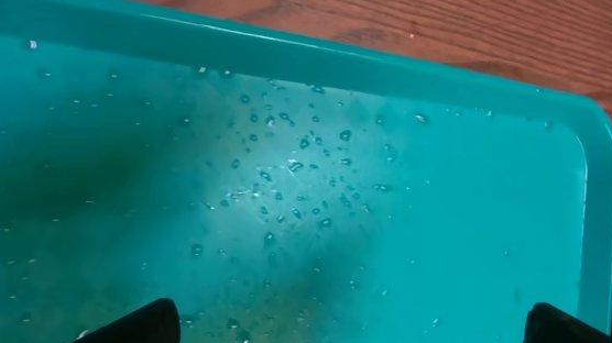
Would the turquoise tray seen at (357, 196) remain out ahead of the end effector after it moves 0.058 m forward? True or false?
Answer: true
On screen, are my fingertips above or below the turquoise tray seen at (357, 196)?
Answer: below
